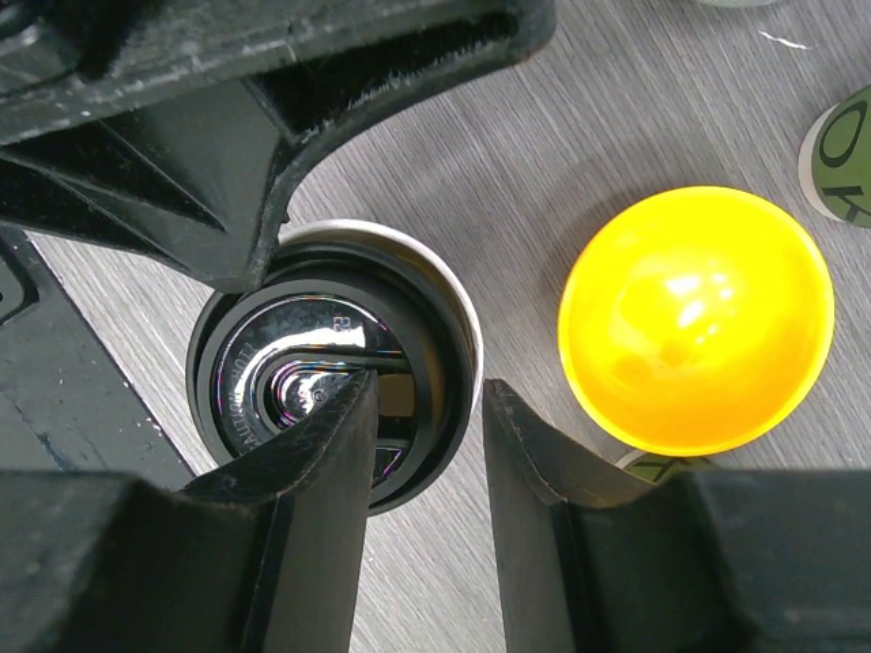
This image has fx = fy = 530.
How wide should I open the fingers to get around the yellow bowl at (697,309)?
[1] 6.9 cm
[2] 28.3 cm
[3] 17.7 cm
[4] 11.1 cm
[4] 11.1 cm
